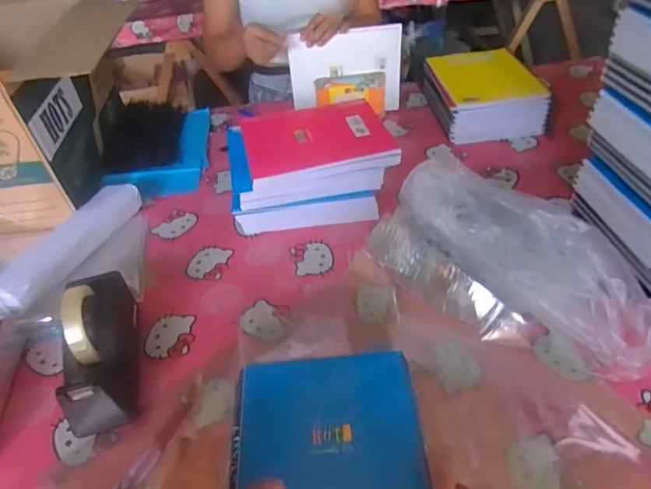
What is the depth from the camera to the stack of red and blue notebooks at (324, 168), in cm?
87.6
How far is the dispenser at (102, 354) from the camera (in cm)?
61.9
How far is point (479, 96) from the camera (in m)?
1.036
